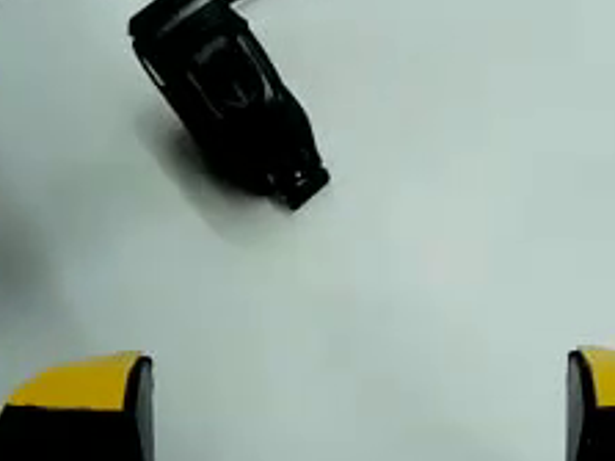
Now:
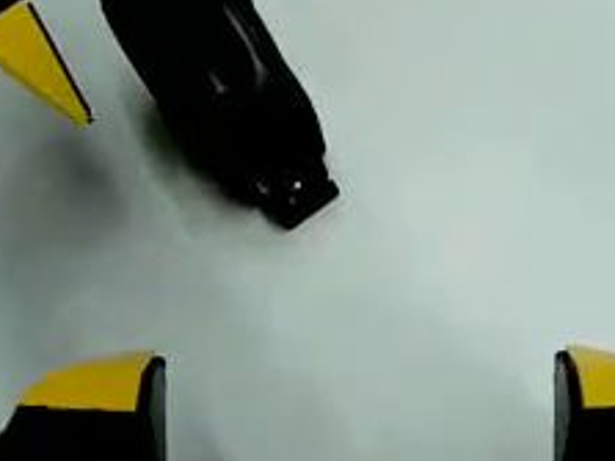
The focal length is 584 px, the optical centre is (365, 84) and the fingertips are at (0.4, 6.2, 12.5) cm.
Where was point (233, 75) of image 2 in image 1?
[245, 94]
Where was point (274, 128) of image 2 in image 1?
[276, 136]
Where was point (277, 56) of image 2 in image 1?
[277, 78]
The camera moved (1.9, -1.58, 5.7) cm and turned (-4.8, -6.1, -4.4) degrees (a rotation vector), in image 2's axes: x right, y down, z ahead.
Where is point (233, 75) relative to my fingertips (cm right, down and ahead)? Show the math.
Same point in image 1: (245, 94)
Lens distortion: small
With the camera's turn undone = (245, 94) rotated by (4.8, 6.1, 4.4) degrees = (310, 38)
Parallax in x = 310 - 233 = 77 px
Pixels from centre = 310 - 365 = -55 px
Depth = (focal length * move right - pixels from centre * move ahead) / parallax = (584 * 1.9 - (-55) * 5.7) / 77 = (1109.6 - (-313.5)) / 77 = 1423.1 / 77 = 18.5 cm
Right of the camera = (x - centre x) * depth / focal length = (233 - 365) * 18.5 / 584 = -4.2 cm
Down from the camera = (y - centre y) * depth / focal length = (75 - 84) * 18.5 / 584 = -0.3 cm
From the fingertips = (right, down, depth) - fingertips = (-4.2, -0.3, 18.5) - (0.4, 6.2, 12.5) = (-4.6, -6.5, 6.0) cm
Between the fingers? no
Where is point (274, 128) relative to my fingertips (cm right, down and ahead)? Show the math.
Same point in image 1: (276, 136)
Lens distortion: small
With the camera's turn undone = (276, 136) rotated by (4.8, 6.1, 4.4) degrees = (337, 82)
Parallax in x = 337 - 274 = 63 px
Pixels from centre = 337 - 365 = -28 px
Depth = (focal length * move right - pixels from centre * move ahead) / parallax = (584 * 1.9 - (-28) * 5.7) / 63 = (1109.6 - (-159.6)) / 63 = 1269.2 / 63 = 20.1 cm
Right of the camera = (x - centre x) * depth / focal length = (274 - 365) * 20.1 / 584 = -3.1 cm
Down from the camera = (y - centre y) * depth / focal length = (128 - 84) * 20.1 / 584 = 1.5 cm
From the fingertips = (right, down, depth) - fingertips = (-3.1, 1.5, 20.1) - (0.4, 6.2, 12.5) = (-3.5, -4.7, 7.6) cm
Between the fingers? no
